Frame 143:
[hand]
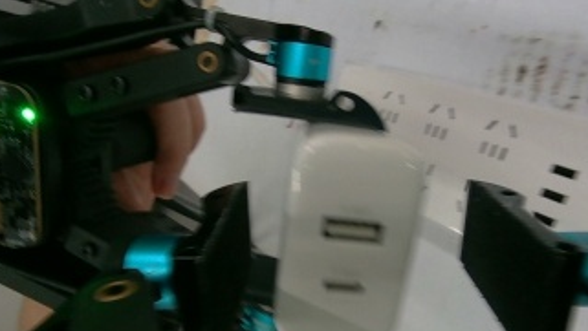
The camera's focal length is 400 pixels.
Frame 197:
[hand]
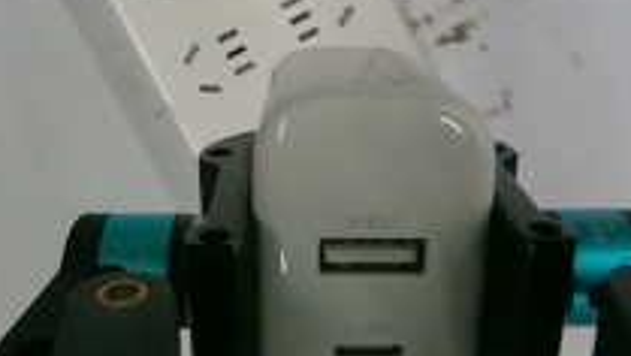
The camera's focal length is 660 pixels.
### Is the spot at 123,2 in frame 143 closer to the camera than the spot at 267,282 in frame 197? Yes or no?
no

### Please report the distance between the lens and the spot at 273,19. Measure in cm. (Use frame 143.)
45.8 cm

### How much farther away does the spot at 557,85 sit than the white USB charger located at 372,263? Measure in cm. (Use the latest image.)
17.4 cm

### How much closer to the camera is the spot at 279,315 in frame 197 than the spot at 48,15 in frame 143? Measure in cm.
3.4 cm

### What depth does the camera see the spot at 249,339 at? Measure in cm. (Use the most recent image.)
8.8 cm

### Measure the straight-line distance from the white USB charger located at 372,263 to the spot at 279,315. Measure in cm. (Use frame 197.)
1.4 cm

